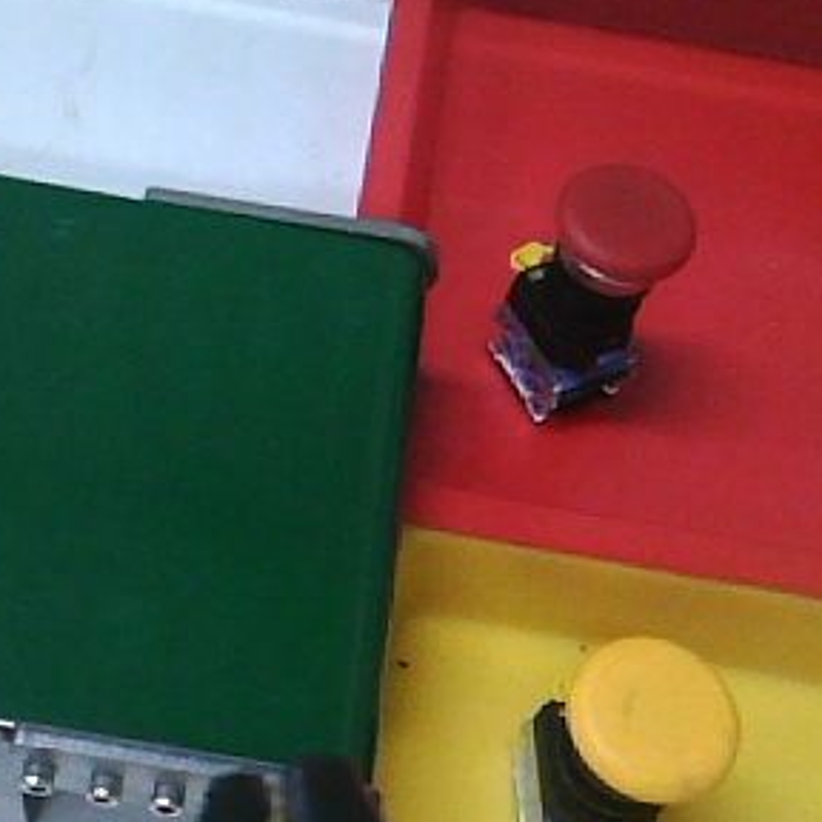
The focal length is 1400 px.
Prompt: Tell me the width of the yellow button near [652, 714] in the real world. Give it in centimetres. Roughly is fine.
Response: 4

Prompt: Edge to edge, how wide is the red button near [626, 215]? Give it in centimetres. Roughly is fine.
Response: 4

Prompt: Which of these is closer to the viewer: the red button near [626, 215] or the yellow button near [652, 714]?
Response: yellow button

